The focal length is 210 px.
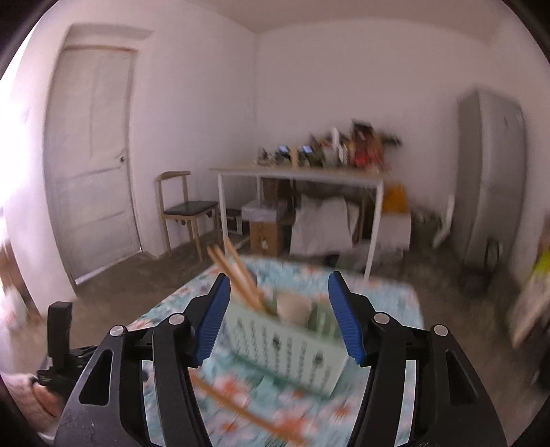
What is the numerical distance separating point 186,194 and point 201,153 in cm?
46.2

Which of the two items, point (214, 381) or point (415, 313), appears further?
point (415, 313)

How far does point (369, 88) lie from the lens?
5.813 feet

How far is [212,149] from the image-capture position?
6.633 ft

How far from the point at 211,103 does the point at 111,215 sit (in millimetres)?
1464

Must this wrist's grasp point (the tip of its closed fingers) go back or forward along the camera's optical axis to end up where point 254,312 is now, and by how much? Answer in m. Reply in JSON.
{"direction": "forward", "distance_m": 0.115}

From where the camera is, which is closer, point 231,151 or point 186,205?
point 186,205

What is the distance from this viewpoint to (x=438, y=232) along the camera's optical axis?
1696 mm

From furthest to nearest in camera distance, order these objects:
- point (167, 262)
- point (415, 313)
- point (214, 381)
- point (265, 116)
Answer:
point (265, 116) → point (167, 262) → point (415, 313) → point (214, 381)

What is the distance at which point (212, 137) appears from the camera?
6.513 ft

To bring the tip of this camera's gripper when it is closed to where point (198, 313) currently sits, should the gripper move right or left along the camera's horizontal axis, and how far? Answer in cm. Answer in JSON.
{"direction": "left", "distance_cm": 3.6}

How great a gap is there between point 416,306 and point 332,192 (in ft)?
5.816

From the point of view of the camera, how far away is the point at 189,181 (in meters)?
1.838

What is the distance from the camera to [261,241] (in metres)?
1.620

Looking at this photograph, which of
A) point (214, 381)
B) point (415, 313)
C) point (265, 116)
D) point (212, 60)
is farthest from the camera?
point (265, 116)

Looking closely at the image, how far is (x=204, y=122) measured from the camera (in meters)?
1.848

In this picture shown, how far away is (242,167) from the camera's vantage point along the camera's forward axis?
1.372 meters

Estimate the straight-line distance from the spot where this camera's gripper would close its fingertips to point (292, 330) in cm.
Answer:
12.4

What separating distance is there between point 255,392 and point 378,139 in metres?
2.076

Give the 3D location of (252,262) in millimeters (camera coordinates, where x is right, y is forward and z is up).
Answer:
(-79, 572, -101)

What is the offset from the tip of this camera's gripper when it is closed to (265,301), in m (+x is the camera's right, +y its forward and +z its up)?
(-0.020, 0.113, -0.054)

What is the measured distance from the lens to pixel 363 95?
1.826 m

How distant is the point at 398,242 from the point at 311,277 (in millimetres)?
1523

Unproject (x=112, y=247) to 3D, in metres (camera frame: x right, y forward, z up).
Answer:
(-1.441, 1.374, -0.183)

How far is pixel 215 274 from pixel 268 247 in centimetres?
107.8

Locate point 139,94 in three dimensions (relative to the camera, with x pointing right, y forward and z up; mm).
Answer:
(-1173, 1202, 1096)
